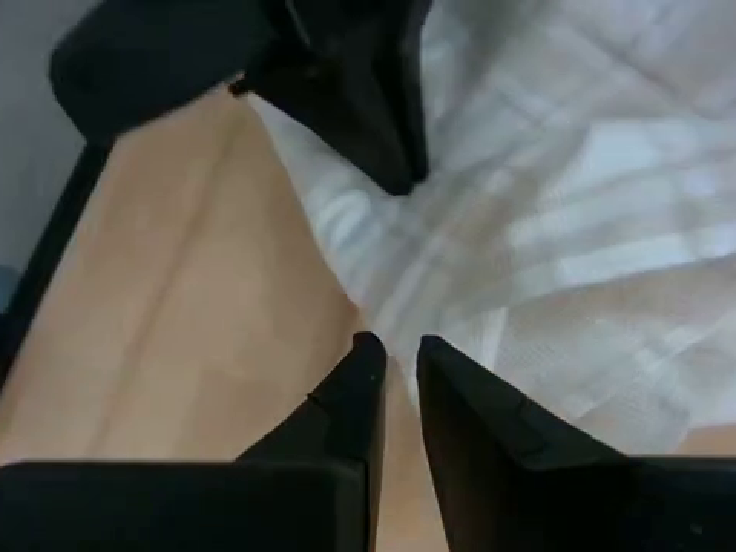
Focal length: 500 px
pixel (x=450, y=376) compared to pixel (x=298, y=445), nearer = Pixel (x=298, y=445).
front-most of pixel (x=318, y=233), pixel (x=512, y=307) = Pixel (x=512, y=307).
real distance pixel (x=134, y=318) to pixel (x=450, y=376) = 21 cm.
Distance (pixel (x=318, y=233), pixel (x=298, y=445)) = 18 cm.
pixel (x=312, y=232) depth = 24 cm.
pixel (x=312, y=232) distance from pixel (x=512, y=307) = 10 cm.
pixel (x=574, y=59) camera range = 23 cm.
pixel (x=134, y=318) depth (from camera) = 25 cm.
